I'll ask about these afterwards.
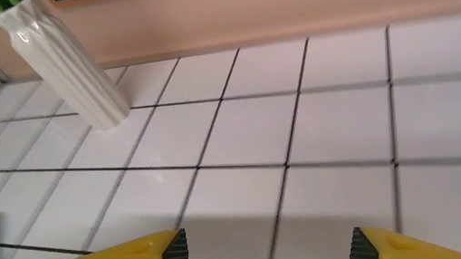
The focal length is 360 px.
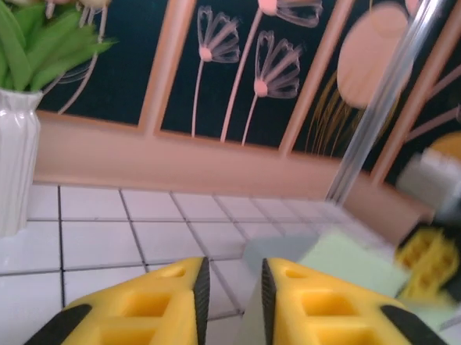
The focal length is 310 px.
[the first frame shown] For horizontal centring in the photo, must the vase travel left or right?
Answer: right
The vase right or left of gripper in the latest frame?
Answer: left
